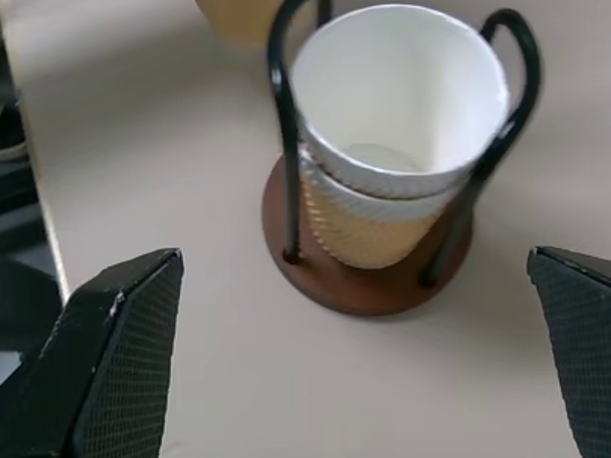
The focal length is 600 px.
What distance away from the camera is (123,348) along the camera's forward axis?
72mm

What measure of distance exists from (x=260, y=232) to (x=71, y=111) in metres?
0.14

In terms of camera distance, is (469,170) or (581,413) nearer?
(581,413)

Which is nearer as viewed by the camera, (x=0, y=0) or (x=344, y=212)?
(x=344, y=212)

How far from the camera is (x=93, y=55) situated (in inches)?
14.07

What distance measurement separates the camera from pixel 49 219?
1.035 feet

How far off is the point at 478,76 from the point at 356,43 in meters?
0.04

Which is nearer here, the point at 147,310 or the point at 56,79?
the point at 147,310

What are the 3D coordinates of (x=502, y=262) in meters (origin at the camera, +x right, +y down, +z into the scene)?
(0.100, 0.017, 0.304)

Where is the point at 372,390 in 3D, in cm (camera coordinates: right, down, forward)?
(3.2, 7.6, 28.4)

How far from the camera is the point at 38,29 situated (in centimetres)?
36.1

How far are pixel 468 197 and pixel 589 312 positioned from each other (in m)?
0.13

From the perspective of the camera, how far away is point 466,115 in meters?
0.22

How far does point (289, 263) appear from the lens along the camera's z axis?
11.53 inches

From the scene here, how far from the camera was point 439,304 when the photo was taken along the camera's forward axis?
29.9 cm

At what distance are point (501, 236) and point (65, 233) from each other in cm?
22.7

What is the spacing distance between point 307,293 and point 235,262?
0.04 m

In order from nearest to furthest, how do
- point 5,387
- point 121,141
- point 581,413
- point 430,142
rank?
point 5,387 < point 581,413 < point 430,142 < point 121,141

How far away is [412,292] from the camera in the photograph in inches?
11.47

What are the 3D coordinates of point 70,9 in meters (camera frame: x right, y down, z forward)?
(-0.150, -0.140, 0.370)

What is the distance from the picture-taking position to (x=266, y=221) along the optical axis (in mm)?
312

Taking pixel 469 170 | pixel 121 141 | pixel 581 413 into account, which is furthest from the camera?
pixel 121 141

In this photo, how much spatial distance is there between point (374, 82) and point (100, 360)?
18.9 cm
